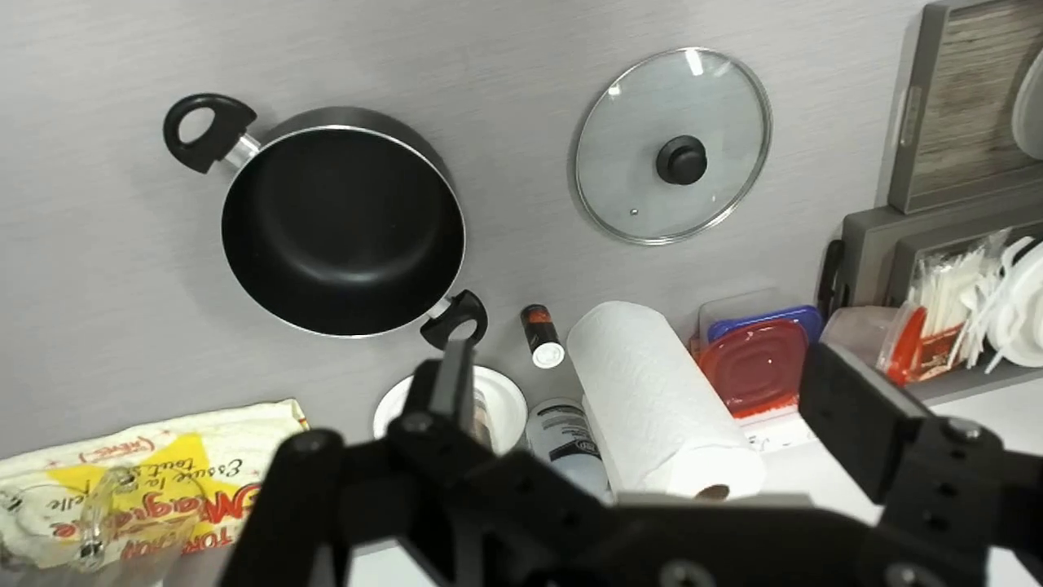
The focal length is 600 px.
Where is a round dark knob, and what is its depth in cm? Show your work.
Position in the image: (682, 153)
Edges: (656, 160), (706, 160)
Span in pixels = 706 - 656 = 50 px
Actual span ≈ 5.7 cm
Depth = focal length * actual span / span in pixels = 600 * 5.7 / 50 = 68.4 cm
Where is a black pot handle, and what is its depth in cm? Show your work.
Position in the image: (197, 153)
Edges: (177, 159), (227, 96)
Span in pixels = sqrt((227 - 177)^2 + (159 - 96)^2) = 80 px
Actual span ≈ 7.4 cm
Depth = focal length * actual span / span in pixels = 600 * 7.4 / 80 = 55.5 cm
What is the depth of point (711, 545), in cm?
8.9
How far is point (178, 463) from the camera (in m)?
0.882
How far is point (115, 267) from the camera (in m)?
0.696
